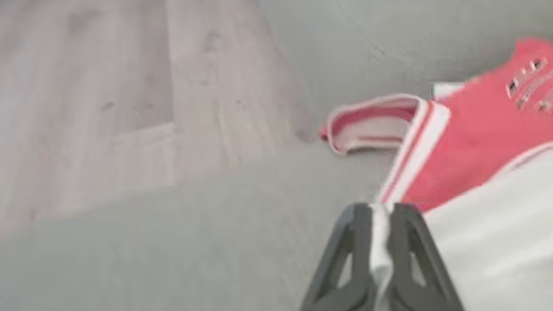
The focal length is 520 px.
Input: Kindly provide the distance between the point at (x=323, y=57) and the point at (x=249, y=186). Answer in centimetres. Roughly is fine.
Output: 38 centimetres.
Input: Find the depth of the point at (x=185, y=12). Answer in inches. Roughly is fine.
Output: 66 inches.
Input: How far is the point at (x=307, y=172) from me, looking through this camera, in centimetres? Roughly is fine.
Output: 33 centimetres.
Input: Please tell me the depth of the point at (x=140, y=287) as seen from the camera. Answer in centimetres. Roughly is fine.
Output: 29 centimetres.
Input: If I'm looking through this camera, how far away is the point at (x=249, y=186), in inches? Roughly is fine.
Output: 13 inches.
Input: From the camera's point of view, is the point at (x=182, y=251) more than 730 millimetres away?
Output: Nope.
